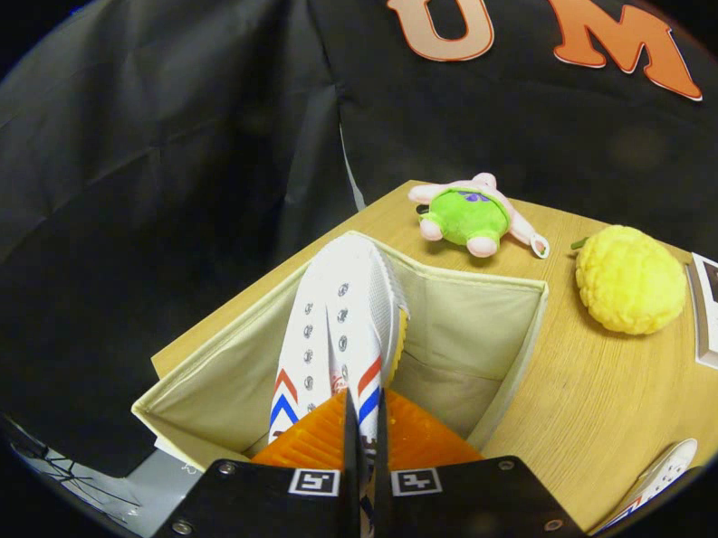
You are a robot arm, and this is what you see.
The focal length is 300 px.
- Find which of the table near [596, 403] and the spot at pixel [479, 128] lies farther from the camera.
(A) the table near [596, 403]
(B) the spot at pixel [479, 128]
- (B) the spot at pixel [479, 128]
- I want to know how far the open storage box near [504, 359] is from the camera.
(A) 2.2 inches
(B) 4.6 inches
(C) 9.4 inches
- (C) 9.4 inches
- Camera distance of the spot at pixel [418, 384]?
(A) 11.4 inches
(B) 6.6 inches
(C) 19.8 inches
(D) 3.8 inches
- (A) 11.4 inches
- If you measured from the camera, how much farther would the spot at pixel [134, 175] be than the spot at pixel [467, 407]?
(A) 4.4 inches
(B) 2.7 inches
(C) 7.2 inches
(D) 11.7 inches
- (D) 11.7 inches
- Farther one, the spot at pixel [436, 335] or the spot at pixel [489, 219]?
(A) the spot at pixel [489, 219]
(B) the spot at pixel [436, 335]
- (A) the spot at pixel [489, 219]
